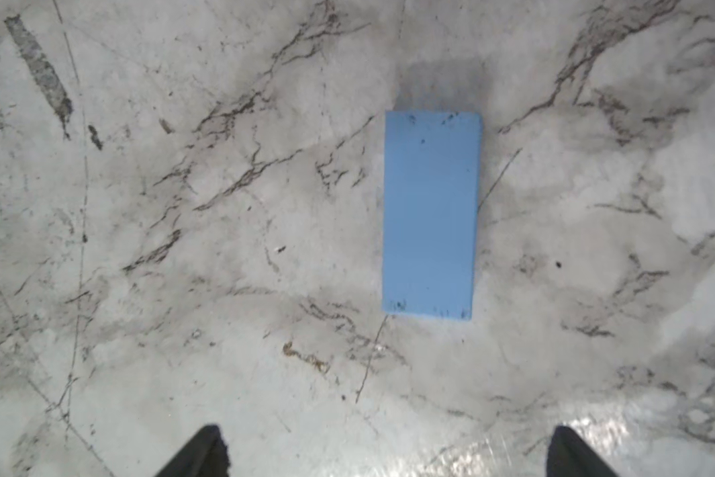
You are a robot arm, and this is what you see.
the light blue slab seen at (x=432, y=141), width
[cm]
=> 2.8cm
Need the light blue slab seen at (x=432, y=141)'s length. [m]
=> 0.059m
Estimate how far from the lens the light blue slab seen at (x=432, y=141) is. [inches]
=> 5.3in
